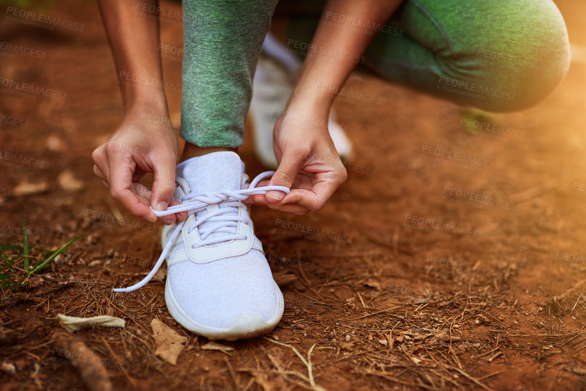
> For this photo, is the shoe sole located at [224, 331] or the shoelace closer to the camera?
shoe sole
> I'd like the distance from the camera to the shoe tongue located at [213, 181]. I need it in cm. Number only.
45.3
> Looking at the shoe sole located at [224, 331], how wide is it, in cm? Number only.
8.1
